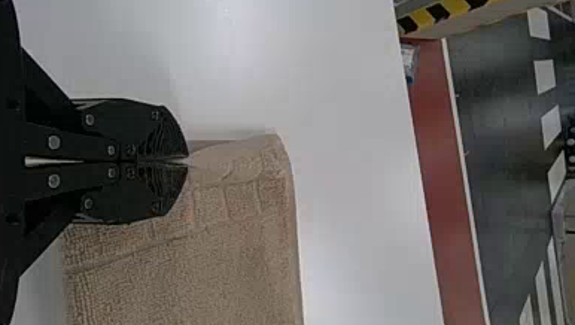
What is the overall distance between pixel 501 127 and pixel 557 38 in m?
5.535

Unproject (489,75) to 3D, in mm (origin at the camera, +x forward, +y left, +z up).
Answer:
(3486, -2233, 965)

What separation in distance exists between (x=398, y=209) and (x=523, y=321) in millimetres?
4650

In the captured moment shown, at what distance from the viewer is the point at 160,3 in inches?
9.19

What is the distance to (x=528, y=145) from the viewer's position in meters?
4.558

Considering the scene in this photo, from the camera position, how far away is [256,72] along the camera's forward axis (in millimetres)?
288

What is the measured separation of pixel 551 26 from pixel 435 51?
6.381 m

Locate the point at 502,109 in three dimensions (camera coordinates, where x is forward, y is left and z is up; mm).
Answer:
(3767, -2575, 633)

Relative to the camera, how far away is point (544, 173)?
5.176 metres

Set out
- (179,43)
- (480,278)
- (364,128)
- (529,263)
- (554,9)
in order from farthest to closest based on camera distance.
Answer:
(554,9) > (529,263) > (480,278) > (364,128) > (179,43)

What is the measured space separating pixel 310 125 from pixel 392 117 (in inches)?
6.14

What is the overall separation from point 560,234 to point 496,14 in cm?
502.1

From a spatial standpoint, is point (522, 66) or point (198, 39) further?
point (522, 66)

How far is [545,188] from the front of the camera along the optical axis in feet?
17.128

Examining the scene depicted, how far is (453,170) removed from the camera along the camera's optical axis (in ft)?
8.634

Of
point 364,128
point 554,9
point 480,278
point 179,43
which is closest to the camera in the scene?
point 179,43

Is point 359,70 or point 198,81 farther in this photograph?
point 359,70

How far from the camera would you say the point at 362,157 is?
0.384 metres

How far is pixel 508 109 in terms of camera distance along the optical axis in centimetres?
393.7

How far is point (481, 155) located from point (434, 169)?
1138mm

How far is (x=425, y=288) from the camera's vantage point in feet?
1.531

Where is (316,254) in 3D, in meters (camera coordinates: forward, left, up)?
(0.325, -0.029, -0.092)

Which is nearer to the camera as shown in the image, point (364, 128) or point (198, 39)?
point (198, 39)
